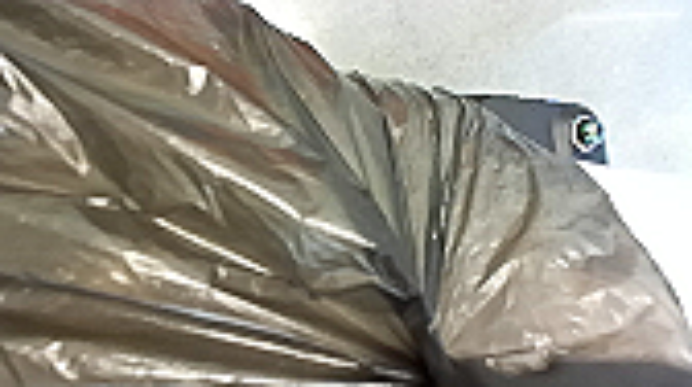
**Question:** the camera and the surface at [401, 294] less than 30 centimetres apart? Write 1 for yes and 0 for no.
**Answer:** 1

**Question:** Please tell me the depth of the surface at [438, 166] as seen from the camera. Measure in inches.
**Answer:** approx. 5.6 inches

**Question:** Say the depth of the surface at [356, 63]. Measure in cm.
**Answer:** approx. 82.1 centimetres

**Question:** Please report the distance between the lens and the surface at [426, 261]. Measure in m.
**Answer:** approx. 0.127 metres

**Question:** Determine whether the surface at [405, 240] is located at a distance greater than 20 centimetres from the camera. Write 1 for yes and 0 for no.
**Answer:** 0

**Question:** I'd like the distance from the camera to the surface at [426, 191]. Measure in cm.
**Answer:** approx. 13.7 centimetres

